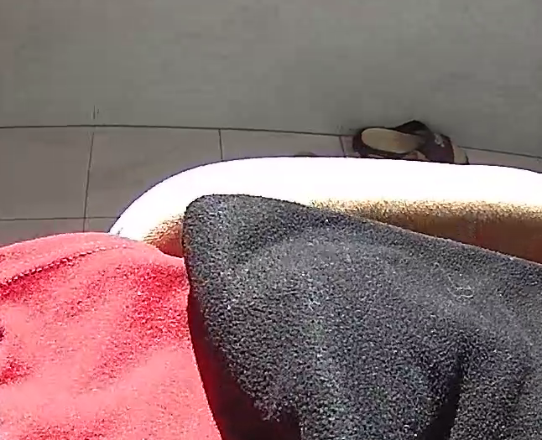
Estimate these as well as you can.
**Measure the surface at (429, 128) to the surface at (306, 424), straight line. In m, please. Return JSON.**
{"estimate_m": 1.39}

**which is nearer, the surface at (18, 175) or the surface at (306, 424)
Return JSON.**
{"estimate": "surface at (306, 424)"}

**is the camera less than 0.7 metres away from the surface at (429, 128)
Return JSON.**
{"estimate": false}

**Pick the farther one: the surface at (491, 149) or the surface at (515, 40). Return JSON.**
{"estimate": "surface at (491, 149)"}

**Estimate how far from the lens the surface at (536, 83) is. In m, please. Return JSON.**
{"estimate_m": 1.41}

